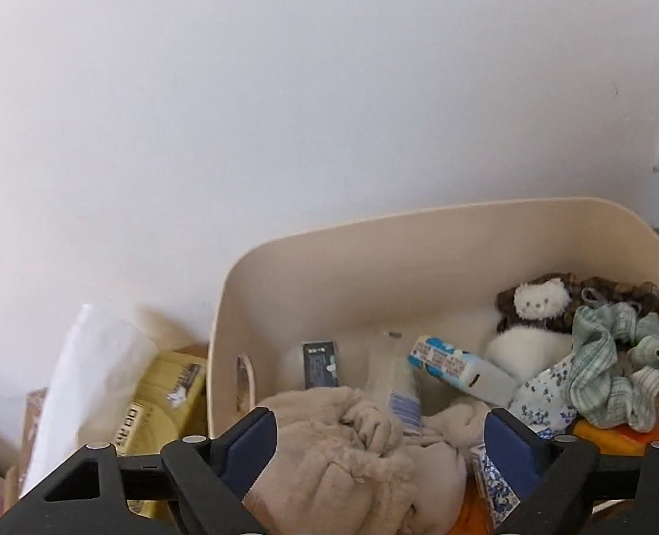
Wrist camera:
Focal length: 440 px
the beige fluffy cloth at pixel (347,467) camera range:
20.1 cm.
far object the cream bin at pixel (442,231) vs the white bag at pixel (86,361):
The cream bin.
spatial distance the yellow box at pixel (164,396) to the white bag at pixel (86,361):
6.0 cm.
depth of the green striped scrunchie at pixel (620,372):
23.3 cm.
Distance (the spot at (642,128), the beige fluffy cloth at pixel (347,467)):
33.1 cm.
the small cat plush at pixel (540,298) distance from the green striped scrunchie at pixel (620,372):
8.5 cm.
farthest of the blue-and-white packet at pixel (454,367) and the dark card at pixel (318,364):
The dark card.
